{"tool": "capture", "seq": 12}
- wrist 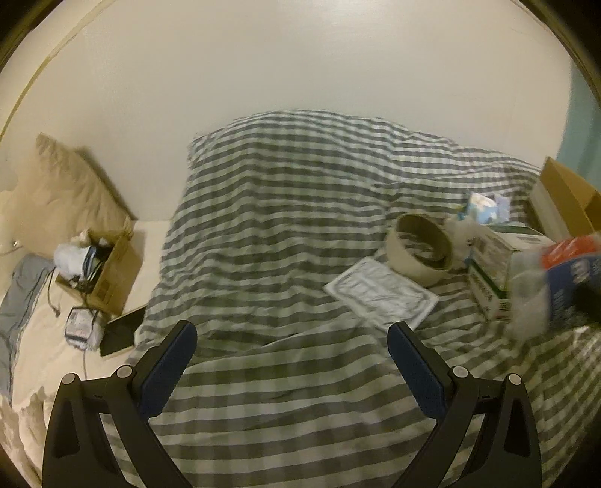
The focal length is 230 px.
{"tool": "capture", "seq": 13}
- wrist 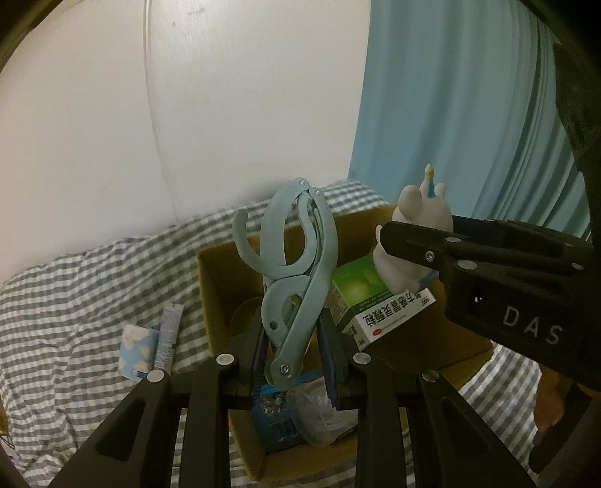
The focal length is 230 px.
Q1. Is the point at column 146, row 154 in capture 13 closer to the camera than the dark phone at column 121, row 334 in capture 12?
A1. yep

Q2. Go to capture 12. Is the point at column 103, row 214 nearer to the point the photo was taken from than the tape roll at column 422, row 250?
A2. nope

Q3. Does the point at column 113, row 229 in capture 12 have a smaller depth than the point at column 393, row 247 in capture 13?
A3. nope

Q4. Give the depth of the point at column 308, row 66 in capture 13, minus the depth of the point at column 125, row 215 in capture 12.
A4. -223 mm

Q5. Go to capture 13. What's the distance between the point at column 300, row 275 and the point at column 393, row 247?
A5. 67 mm

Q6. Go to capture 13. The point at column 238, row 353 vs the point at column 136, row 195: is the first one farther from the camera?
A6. nope

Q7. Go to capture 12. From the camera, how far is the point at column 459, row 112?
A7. 275 mm

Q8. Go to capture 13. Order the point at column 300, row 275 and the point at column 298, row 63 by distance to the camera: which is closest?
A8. the point at column 300, row 275

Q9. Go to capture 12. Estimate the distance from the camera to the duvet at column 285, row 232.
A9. 274 mm

